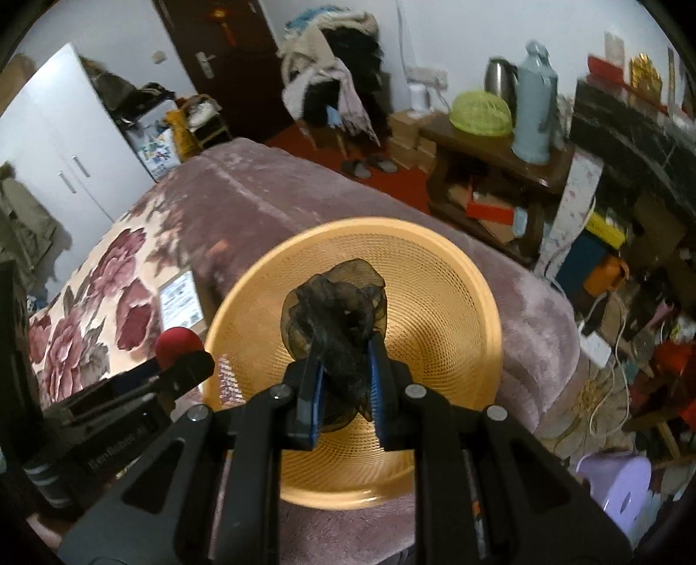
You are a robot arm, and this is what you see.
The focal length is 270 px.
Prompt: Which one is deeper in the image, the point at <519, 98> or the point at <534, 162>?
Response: the point at <534, 162>

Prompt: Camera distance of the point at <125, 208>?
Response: approximately 1.272 meters

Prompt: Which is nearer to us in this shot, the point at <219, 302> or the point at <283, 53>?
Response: the point at <219, 302>

